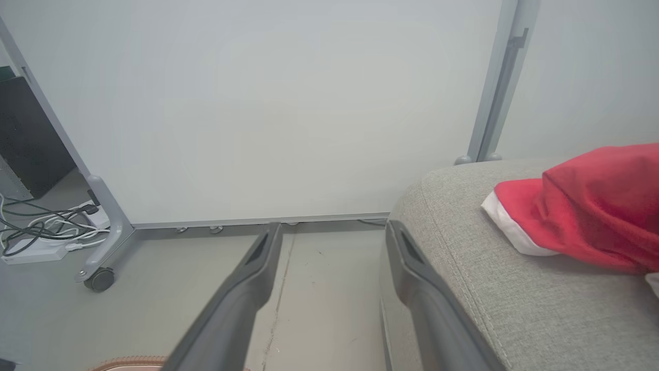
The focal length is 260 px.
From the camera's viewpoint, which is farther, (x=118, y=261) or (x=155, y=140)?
(x=118, y=261)

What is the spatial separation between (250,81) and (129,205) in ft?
1.660

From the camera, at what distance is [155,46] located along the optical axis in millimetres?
511

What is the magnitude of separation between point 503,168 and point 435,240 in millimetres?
156

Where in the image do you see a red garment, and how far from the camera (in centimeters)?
(595, 206), 16.6 centimeters

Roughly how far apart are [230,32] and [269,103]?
0.142 meters

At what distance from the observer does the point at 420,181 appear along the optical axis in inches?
14.45

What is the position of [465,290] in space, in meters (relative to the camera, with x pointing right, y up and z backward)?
(0.112, -0.086, -0.202)

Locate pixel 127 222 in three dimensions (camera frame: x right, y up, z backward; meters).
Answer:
(-0.588, -0.107, -0.729)

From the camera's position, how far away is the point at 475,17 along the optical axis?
0.492 meters

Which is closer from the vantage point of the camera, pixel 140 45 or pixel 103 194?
pixel 140 45

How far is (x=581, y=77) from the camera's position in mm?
536

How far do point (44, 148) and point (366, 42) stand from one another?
1607 mm

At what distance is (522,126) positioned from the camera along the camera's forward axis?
0.597 metres

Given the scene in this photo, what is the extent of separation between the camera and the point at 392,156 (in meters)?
0.637

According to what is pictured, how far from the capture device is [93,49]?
0.511 meters

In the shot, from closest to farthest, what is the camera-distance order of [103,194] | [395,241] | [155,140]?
1. [395,241]
2. [155,140]
3. [103,194]

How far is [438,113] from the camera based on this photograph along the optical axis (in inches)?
22.96
